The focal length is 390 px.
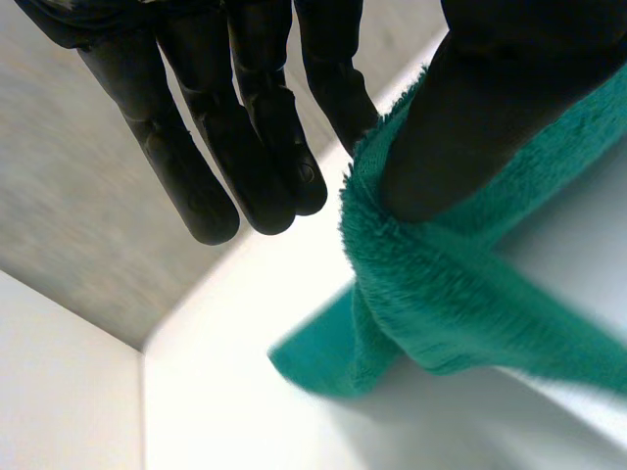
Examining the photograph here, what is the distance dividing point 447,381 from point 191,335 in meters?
0.450

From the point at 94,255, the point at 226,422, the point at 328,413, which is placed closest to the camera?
the point at 328,413

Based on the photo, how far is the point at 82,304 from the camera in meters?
0.674

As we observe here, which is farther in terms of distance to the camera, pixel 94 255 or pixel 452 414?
pixel 94 255

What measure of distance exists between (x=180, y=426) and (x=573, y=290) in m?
0.460

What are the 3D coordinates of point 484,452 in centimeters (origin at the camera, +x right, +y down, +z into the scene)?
(11.4, 14.4, 25.6)

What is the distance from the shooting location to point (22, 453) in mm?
397

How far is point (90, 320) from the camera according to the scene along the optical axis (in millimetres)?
685

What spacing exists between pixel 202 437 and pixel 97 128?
488 millimetres

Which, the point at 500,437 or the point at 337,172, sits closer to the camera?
the point at 500,437

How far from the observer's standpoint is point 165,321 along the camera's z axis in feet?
2.408

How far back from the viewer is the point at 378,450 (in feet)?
0.986

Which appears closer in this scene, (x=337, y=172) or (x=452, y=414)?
(x=452, y=414)

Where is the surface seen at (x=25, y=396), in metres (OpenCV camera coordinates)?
(-0.344, 0.189, 0.455)

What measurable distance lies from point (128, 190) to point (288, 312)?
0.364 metres

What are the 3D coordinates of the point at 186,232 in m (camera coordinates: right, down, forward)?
(-0.236, -0.011, 0.711)

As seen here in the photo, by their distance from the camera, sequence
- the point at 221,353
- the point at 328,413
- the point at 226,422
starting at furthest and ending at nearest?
1. the point at 221,353
2. the point at 226,422
3. the point at 328,413

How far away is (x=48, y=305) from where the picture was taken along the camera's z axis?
2.057 ft

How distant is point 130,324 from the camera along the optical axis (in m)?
0.718

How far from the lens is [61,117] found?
58.4 centimetres

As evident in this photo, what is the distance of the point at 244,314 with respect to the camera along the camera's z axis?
57.2 centimetres

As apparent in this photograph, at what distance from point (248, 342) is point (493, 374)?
322mm

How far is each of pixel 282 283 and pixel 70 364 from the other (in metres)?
0.329
